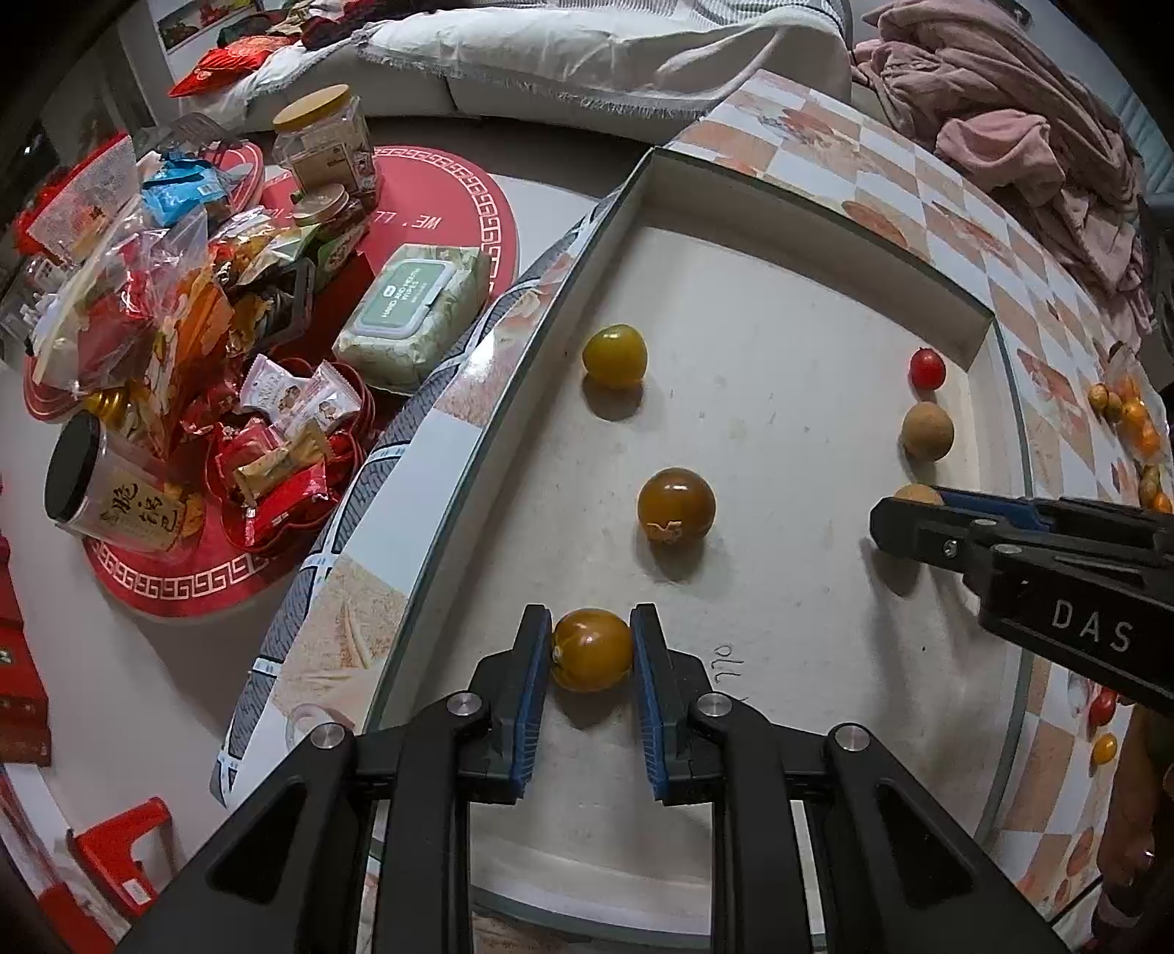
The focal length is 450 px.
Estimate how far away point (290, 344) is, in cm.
32.9
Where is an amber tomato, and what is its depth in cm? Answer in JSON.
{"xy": [591, 650], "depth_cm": 11.0}
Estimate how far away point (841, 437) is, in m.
0.159
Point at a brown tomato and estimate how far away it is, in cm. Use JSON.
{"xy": [676, 505], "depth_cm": 12.5}
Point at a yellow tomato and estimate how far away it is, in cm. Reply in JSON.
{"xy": [615, 355], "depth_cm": 14.3}
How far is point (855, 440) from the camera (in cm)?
15.9
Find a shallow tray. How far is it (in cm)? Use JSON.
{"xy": [808, 219], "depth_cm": 17.5}
